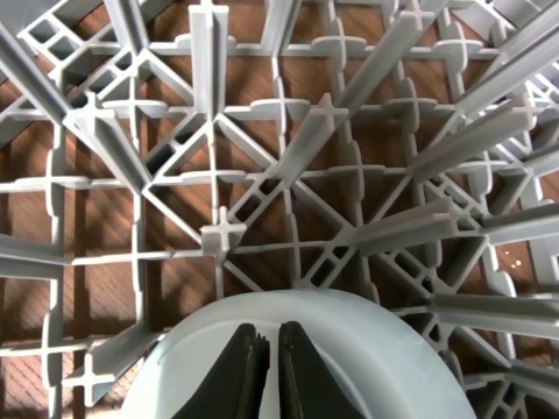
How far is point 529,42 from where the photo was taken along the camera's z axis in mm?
222

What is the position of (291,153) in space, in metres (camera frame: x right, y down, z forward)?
(0.005, -0.024, 0.158)

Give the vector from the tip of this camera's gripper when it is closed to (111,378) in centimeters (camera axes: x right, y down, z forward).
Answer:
(-4.0, 1.2, 0.4)

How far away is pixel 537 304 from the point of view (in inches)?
5.39

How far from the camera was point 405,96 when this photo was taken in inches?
8.58

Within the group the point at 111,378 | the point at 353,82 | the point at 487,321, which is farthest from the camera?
the point at 353,82

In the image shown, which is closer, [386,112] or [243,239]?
[243,239]

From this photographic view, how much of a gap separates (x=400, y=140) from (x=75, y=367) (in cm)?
20.9

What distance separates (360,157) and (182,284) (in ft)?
0.370

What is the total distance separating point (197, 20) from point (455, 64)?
0.566 ft

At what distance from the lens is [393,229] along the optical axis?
154mm

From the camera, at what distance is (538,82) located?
0.241m

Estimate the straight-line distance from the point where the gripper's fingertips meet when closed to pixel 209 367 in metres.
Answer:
0.019

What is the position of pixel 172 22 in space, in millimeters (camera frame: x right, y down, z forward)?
(-62, -109, 218)

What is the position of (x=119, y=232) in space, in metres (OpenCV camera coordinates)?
(-0.083, 0.012, 0.193)

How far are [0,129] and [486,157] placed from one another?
0.835ft

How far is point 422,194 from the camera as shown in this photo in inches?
8.26

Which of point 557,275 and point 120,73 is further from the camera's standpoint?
point 557,275

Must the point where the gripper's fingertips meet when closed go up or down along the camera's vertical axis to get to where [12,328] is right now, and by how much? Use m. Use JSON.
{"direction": "down", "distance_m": 0.024}

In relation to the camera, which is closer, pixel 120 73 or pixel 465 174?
pixel 120 73

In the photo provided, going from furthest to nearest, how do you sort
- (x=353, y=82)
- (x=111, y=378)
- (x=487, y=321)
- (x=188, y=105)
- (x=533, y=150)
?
(x=533, y=150), (x=188, y=105), (x=353, y=82), (x=487, y=321), (x=111, y=378)

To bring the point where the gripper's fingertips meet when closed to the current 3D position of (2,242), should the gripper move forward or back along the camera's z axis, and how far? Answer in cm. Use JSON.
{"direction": "forward", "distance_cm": 2.4}

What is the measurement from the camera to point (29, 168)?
0.625 feet

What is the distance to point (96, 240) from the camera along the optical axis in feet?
0.624

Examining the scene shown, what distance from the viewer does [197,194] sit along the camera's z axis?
20.1cm

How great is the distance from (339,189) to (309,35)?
0.316ft

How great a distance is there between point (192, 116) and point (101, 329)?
11.6 centimetres
